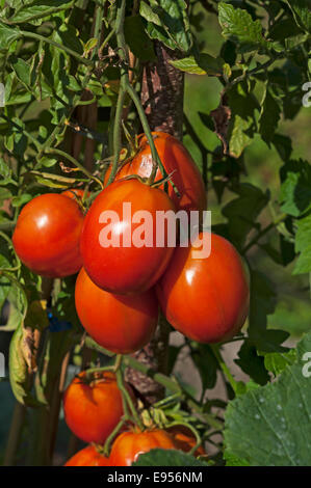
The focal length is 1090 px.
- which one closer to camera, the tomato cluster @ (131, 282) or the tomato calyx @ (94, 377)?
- the tomato cluster
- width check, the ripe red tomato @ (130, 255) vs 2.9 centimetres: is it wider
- yes
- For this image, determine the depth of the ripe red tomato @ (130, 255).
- 68.9 centimetres
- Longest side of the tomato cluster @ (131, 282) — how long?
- 22.0 centimetres
